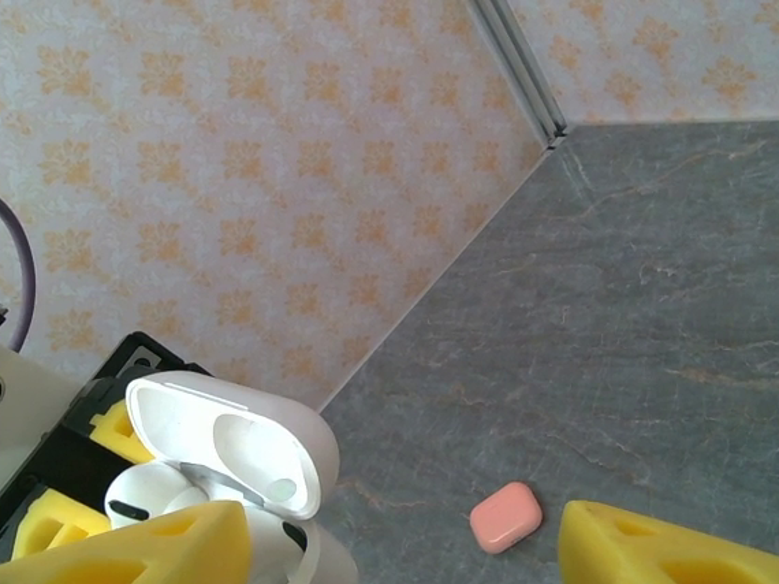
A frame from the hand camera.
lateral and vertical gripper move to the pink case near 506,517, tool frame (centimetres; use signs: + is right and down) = [8.7, 26.2]
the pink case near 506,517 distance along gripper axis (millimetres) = 256
